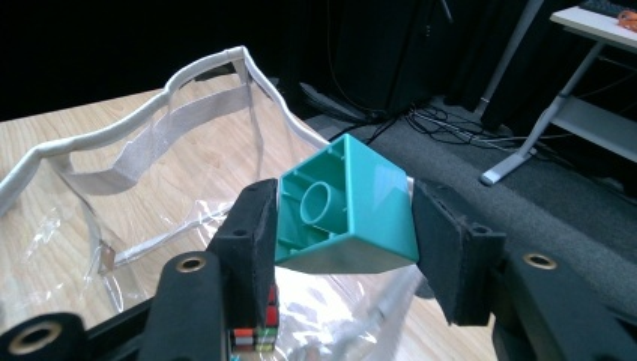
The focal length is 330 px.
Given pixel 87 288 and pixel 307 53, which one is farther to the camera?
pixel 307 53

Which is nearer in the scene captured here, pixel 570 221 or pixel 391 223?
pixel 391 223

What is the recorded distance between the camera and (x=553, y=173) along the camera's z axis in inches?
66.41

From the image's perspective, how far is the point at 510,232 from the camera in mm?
1343

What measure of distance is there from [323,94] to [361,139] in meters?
0.33

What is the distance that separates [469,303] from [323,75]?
5.615 ft

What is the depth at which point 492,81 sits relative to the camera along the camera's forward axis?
1.95m

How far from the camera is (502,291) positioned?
0.213 feet

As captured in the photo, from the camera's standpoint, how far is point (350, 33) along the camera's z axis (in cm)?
148.7

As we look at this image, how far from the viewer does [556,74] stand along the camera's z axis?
1624mm

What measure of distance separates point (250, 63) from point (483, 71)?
2.01m

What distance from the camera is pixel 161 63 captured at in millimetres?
1226

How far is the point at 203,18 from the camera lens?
49.25 inches

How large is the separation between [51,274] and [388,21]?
1.43m

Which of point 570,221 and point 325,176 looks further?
point 570,221

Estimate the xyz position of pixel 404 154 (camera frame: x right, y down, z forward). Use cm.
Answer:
(43.5, -13.3, 164.4)

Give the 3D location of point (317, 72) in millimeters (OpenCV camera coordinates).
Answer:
(-2, -556, 1688)
